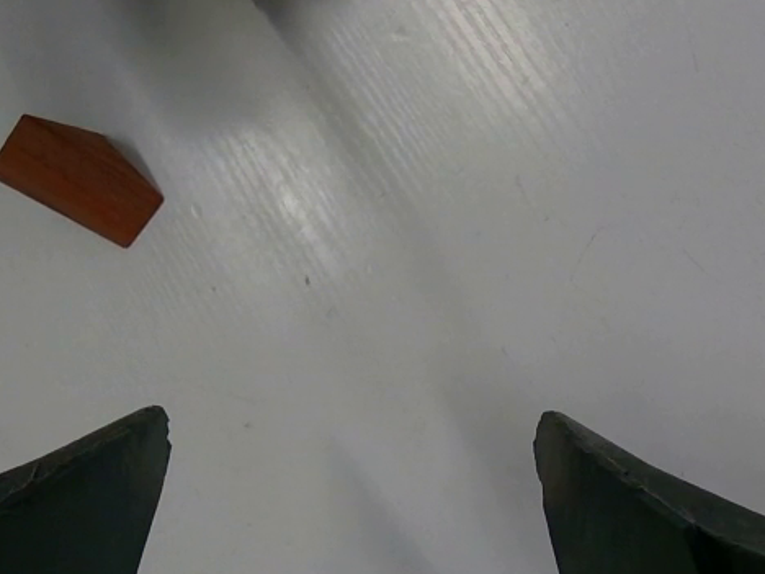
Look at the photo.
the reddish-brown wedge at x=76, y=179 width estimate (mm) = 37
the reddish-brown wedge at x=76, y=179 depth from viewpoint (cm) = 25
